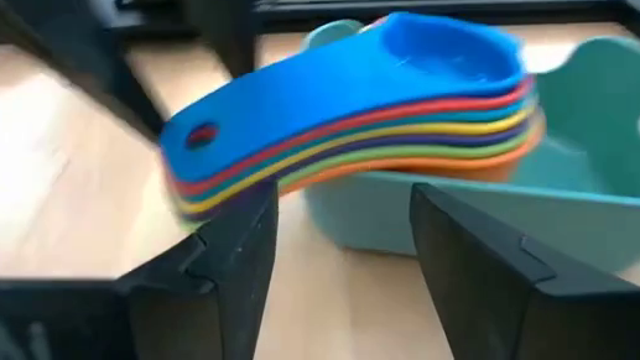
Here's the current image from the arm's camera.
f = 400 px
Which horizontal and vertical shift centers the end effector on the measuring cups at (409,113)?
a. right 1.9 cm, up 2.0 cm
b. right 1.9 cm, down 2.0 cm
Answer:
a. right 1.9 cm, up 2.0 cm
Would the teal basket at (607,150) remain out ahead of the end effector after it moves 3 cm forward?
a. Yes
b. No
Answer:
a. Yes
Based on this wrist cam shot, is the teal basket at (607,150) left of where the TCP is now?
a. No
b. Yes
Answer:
a. No
